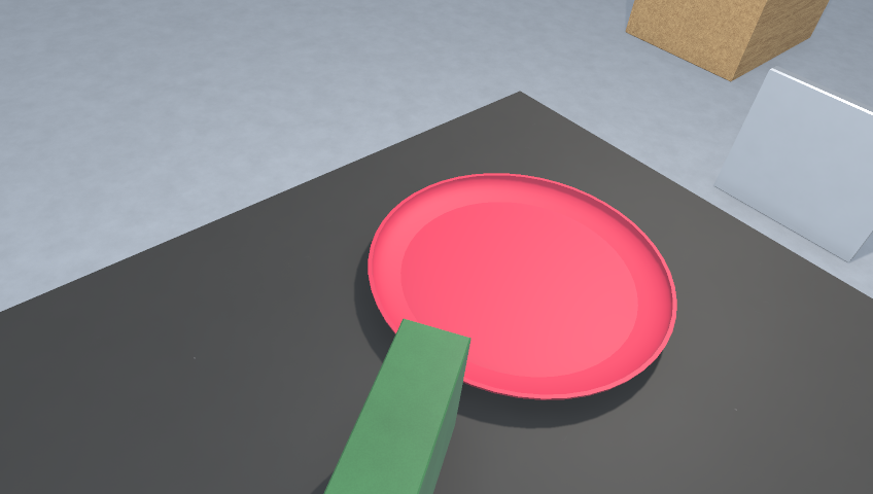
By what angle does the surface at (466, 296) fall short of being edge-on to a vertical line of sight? 90 deg
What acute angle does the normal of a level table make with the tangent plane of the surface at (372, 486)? 90 deg
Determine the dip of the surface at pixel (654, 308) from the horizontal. 21 deg
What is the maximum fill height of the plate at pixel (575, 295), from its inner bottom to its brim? 0.5 in
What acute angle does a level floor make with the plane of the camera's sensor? 46 deg
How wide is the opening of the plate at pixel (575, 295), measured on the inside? 9.1 in
